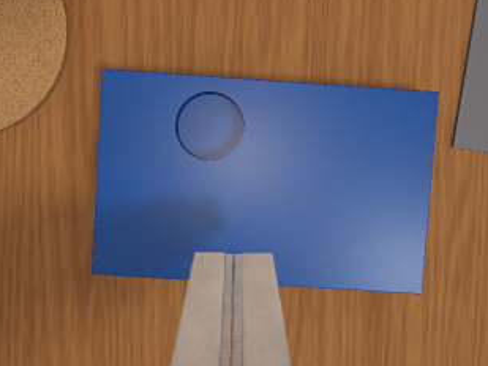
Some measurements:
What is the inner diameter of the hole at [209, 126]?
About 3 cm
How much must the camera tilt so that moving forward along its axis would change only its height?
About 5 degrees
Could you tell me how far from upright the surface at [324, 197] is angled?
About 90 degrees
